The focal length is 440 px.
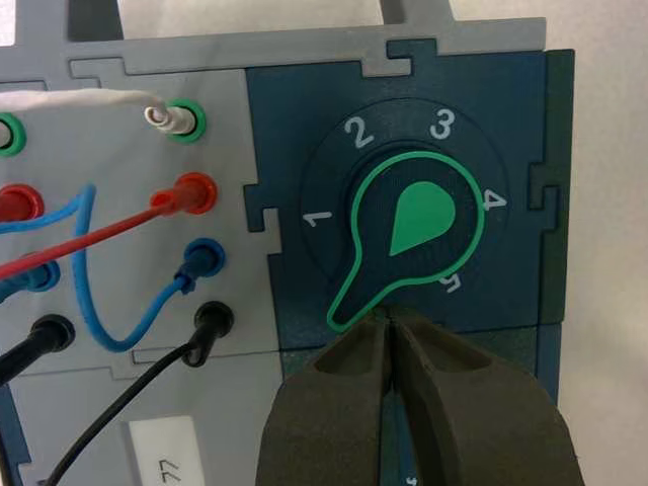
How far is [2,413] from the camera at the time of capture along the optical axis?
0.17m

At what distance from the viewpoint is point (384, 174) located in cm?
13.9

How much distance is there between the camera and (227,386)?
174mm

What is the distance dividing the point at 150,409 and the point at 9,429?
0.05 m

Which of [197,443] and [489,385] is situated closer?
[489,385]

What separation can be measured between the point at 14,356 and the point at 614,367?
313 millimetres

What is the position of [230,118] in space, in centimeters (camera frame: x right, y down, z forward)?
(-3.1, -4.2, 14.9)

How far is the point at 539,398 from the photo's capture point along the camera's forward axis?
0.241ft

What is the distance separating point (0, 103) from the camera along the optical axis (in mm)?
148

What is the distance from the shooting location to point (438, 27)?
0.461ft

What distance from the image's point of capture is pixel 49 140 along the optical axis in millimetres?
152

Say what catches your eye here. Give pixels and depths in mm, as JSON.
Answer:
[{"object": "green knob", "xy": [420, 218], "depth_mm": 139}]

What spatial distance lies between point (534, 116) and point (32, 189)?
0.17 meters

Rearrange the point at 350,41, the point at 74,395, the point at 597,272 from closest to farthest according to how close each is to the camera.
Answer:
the point at 350,41, the point at 74,395, the point at 597,272

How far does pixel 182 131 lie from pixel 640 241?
0.26m

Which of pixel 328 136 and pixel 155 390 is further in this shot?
pixel 155 390

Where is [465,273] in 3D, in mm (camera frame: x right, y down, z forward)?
(53, 12, 160)

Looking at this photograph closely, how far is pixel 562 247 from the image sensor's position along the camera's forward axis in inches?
6.17
